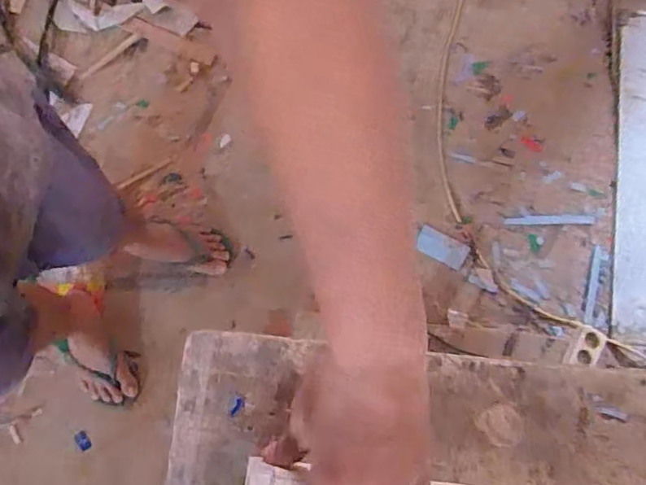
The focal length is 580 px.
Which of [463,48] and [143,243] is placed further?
[463,48]

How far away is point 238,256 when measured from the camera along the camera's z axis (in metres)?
1.281

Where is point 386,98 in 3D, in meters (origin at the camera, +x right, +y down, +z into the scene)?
(0.151, -0.345, 1.384)

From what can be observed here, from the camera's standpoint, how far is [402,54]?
1390mm

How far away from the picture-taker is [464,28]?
139.5 cm

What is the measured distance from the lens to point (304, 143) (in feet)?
4.520

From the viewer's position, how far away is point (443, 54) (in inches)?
54.59

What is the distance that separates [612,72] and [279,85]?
0.775 metres

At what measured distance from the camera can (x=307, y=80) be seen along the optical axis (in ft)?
4.566

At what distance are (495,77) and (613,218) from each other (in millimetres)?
422

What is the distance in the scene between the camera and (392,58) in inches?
54.74

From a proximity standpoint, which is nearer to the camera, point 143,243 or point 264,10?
point 143,243

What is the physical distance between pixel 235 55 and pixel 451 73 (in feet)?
1.688

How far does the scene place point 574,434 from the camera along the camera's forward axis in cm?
45.3

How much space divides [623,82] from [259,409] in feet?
4.154

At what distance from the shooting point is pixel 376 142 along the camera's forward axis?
138.6 cm

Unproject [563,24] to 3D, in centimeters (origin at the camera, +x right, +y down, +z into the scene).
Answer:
(56.9, -51.7, 137.0)

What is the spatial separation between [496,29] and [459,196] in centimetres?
41.7

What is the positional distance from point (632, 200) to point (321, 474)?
1209 mm

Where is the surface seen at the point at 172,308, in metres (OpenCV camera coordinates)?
(-0.325, 0.142, 1.256)
